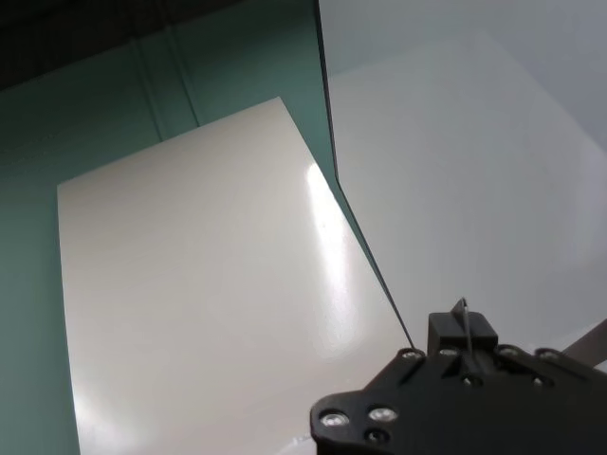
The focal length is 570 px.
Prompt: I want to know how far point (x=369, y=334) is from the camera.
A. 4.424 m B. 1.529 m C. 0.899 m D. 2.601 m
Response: B. 1.529 m

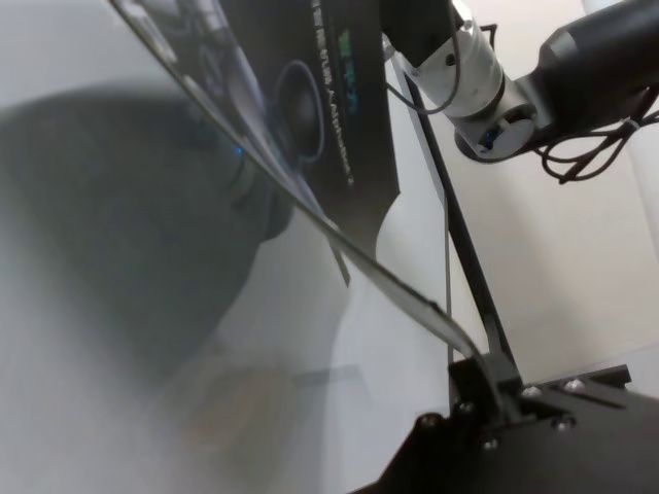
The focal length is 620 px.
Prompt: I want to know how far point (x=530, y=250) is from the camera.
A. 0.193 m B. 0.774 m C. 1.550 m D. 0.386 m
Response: C. 1.550 m

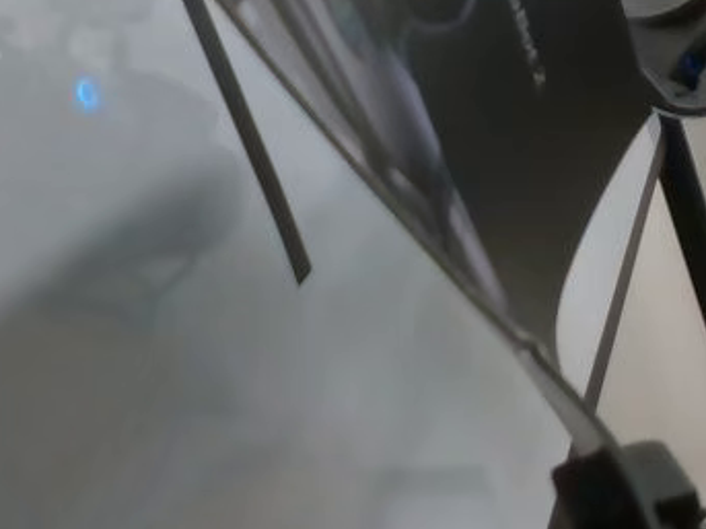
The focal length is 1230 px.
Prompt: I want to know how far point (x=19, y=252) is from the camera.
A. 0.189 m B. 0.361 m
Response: B. 0.361 m

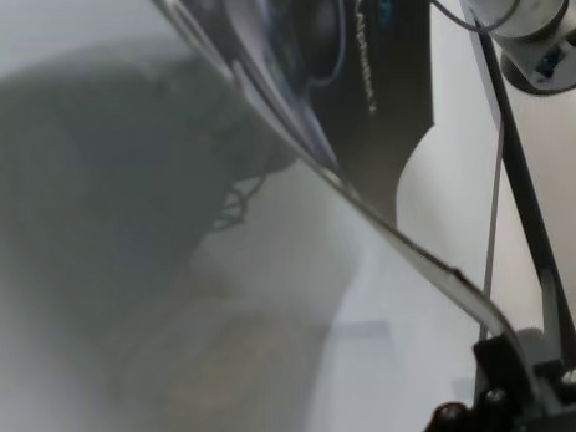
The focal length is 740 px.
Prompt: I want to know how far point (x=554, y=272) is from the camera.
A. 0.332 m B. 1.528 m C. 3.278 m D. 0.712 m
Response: B. 1.528 m

